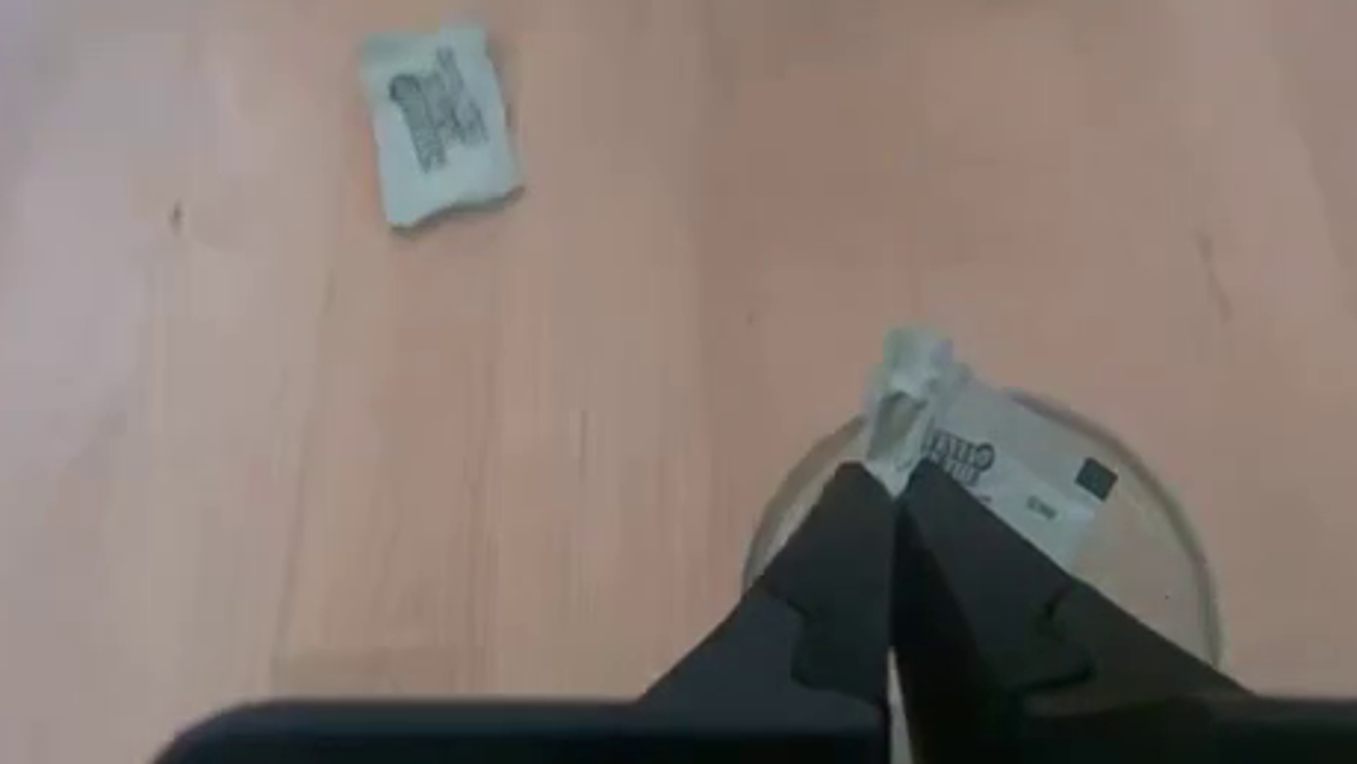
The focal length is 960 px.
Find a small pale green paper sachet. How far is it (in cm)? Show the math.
Pixel: (429, 81)
Edges: (375, 134), (502, 108)
Size in the image = √((502 - 375)² + (134 - 108)²) = 130 px
True size ≈ 3.3 cm
Distance = focal length × true size / size in the image = 960 × 3.3 / 130 = 24.4 cm
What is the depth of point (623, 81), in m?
0.240
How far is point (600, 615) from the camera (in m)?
0.190
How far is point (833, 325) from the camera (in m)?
0.208
